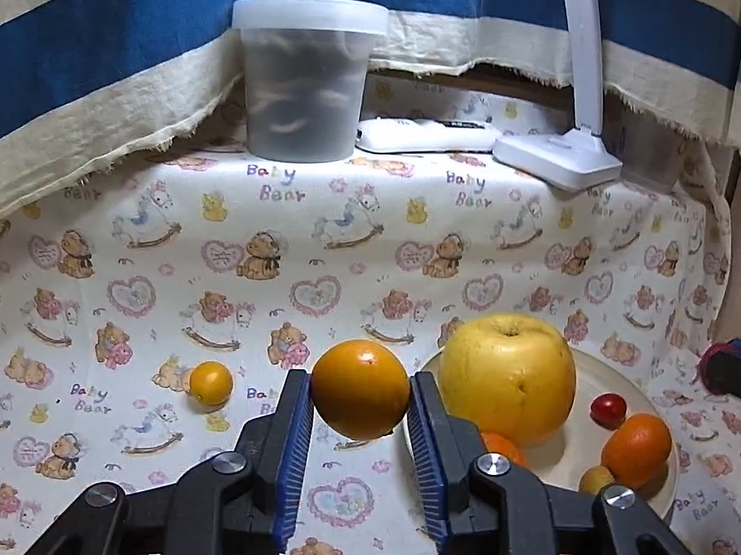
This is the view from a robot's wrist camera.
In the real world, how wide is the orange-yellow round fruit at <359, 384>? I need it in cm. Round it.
Around 3cm.

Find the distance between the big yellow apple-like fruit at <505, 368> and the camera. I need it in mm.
Around 216mm.

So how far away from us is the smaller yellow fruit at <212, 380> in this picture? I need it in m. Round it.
Around 0.26m.

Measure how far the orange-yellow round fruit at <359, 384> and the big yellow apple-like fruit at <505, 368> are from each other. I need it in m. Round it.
Around 0.14m.

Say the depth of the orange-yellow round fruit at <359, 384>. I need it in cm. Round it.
Around 11cm.

